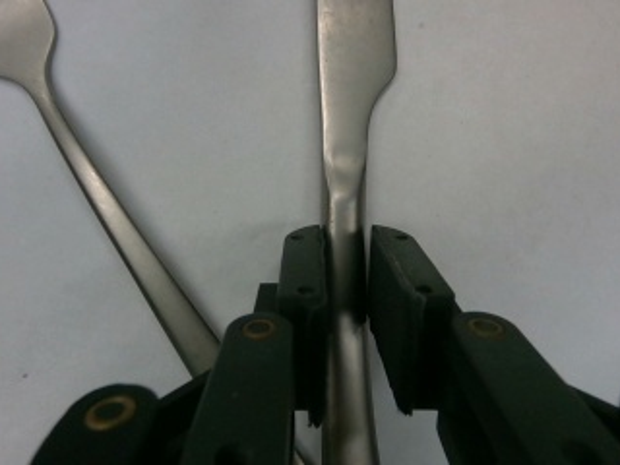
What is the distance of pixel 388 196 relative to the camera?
0.111 meters

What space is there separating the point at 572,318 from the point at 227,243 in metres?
0.097

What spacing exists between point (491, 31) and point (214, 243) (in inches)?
3.67

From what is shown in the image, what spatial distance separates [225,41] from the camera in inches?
4.22

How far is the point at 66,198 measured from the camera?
4.12 inches

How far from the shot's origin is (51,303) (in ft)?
0.343

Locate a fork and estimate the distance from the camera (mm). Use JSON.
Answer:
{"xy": [84, 175], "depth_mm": 105}

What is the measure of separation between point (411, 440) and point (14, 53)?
142 millimetres

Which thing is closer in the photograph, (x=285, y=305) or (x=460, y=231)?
(x=285, y=305)

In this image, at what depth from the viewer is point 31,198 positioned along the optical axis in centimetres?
10.4

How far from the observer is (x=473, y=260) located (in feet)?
0.371

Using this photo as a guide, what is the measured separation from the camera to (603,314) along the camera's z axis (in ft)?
0.382

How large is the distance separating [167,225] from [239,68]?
0.145ft

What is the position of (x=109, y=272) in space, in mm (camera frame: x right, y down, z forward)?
(-50, 10, 106)

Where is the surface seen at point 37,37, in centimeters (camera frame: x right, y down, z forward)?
(-6.8, -4.8, 10.4)

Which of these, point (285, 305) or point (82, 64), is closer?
point (285, 305)

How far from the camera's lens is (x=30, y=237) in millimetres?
104
